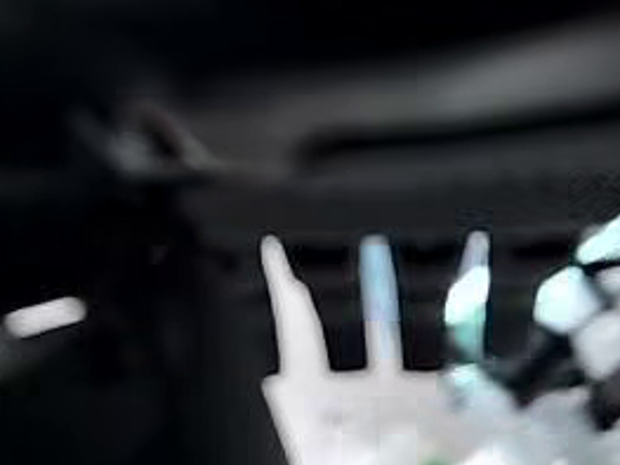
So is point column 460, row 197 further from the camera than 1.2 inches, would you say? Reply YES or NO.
YES.
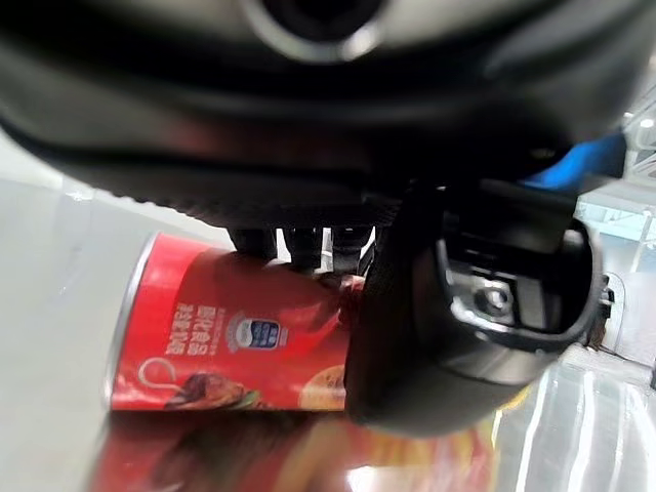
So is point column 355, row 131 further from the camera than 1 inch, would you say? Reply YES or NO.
YES.
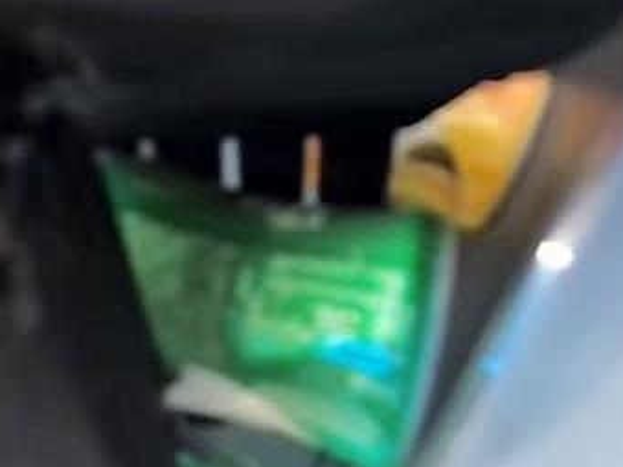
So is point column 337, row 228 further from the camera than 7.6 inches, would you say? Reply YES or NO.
NO.
